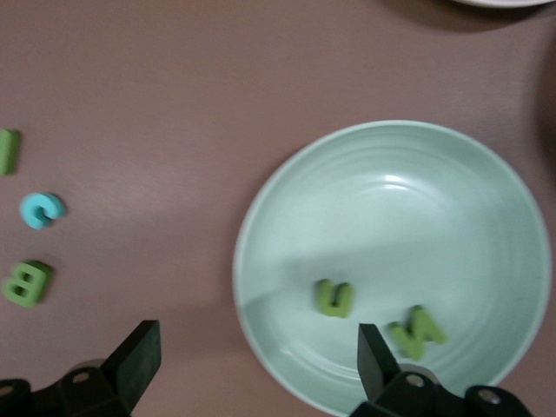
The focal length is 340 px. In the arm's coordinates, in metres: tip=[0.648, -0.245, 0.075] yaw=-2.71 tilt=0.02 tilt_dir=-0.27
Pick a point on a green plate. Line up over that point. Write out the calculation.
Green plate: pixel (406, 212)
Where the gripper would land: (267, 297)
Gap right in the picture ≈ 0.096 m
Gap up in the picture ≈ 0.055 m
Picture right, in the arm's axes = (cos(yaw), sin(yaw)) = (cos(-2.71), sin(-2.71)) = (-0.908, -0.418)
Picture up, in the arm's axes = (-sin(yaw), cos(yaw)) = (0.418, -0.908)
Move = gap right * picture right + gap up * picture up = 0.096 * (-0.908, -0.418) + 0.055 * (0.418, -0.908) = (-0.064, -0.090) m
Target = tip + move = (0.648, -0.245) + (-0.064, -0.090) = (0.584, -0.335) m
Distance to move = sqrt((-0.064)^2 + (-0.090)^2) = 0.110 m
Lined up before the move (within 0.02 m)? 0.110 >= 0.02, so no
